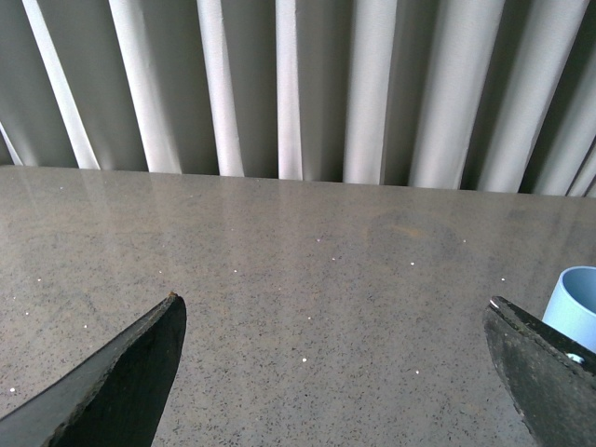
Tell me the up/down offset of the blue cup relative to the end effector's line of sight in the wrist image. A rough figure will do.

6 inches down

How far must the arm move sideways so the gripper is aligned with the blue cup? A rough figure will do.

9 inches right

how much further forward from the gripper tips to the blue cup
A rough figure will do.

about 6 inches

